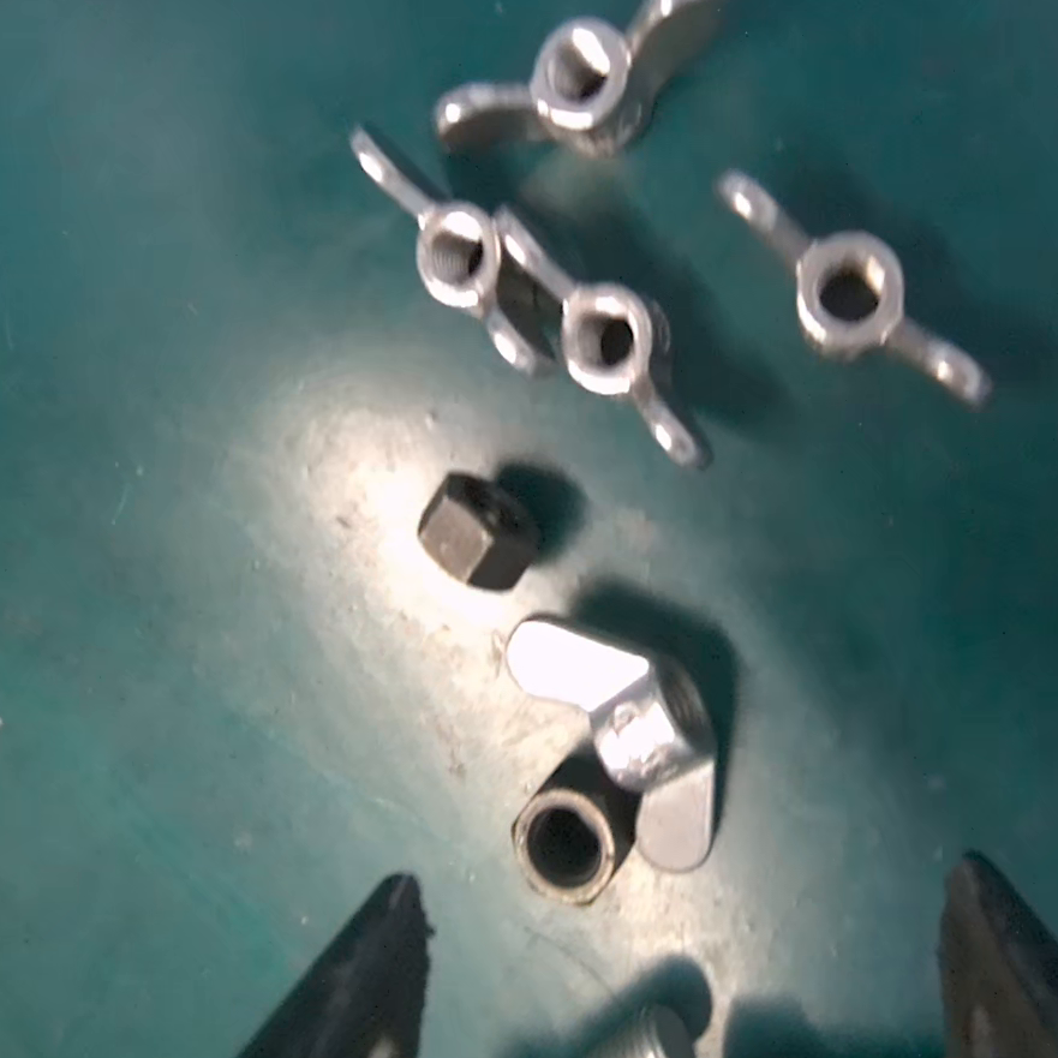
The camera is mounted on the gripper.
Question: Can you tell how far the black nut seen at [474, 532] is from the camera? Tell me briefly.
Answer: Along the camera's viewing axis, the black nut seen at [474, 532] is 14.5cm out.

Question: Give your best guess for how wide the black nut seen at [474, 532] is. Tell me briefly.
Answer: The physical width of the black nut seen at [474, 532] comes out to 2.2cm.

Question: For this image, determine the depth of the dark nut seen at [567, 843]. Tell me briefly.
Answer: The camera sees the dark nut seen at [567, 843] at a depth of 15.9cm.

